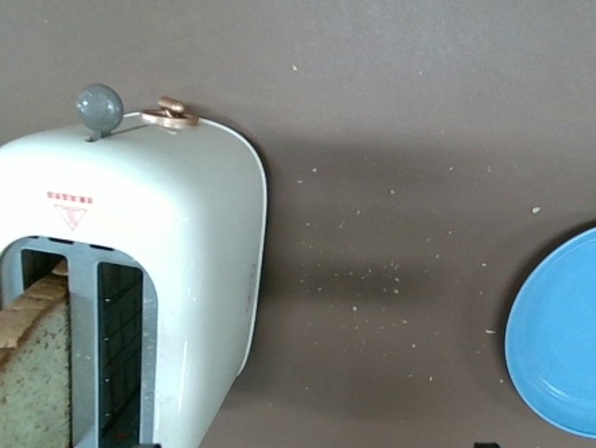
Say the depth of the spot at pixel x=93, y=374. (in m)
0.310 m
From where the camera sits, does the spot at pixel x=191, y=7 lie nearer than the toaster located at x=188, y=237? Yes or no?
No
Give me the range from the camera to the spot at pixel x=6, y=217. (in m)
0.284 m
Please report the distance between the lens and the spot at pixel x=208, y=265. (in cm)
29.7 cm
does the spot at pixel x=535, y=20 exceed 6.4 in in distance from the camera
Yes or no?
Yes
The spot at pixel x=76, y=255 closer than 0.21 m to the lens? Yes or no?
No
